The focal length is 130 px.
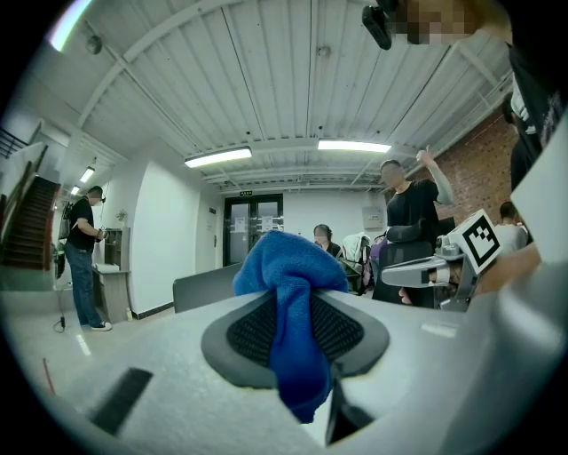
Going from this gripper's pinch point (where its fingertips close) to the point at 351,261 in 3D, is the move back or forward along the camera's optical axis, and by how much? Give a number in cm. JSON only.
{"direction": "forward", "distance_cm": 149.2}

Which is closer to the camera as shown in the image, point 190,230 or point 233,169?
point 190,230

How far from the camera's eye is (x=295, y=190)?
4062 mm

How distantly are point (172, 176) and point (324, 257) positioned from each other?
307.8 cm

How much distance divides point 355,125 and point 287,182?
230.0 centimetres

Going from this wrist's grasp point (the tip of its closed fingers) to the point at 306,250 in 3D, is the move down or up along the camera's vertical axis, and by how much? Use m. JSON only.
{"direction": "up", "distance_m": 0.035}

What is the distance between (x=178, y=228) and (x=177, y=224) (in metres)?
0.088

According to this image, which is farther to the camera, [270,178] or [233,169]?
[270,178]

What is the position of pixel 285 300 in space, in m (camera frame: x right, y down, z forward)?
(-0.002, 0.054, 0.088)

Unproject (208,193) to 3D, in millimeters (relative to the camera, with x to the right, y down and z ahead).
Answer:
(-2140, -855, 3214)

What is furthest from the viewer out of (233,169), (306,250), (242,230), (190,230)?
(242,230)

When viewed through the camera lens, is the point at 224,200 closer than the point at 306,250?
No

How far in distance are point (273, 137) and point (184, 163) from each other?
1962 millimetres

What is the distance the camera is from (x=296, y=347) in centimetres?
8.0

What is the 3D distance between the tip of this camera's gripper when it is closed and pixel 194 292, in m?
0.372

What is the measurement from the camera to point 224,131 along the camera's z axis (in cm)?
184.7

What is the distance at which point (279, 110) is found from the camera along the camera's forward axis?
1570mm

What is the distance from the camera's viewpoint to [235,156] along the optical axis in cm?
189.0

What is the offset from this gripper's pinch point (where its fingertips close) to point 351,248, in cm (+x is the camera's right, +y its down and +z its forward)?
(82.8, 25.1, 155.0)

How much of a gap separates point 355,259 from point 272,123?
2.332 m

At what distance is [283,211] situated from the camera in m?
3.988

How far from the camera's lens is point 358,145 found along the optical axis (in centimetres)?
175.5

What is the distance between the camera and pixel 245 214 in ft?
13.532

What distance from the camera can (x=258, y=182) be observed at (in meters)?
3.774

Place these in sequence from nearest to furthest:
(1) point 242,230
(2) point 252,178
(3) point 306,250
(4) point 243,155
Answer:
(3) point 306,250
(4) point 243,155
(2) point 252,178
(1) point 242,230

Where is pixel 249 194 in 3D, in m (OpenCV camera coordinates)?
(-1.014, -0.820, 3.397)

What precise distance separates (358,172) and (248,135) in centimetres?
256.7
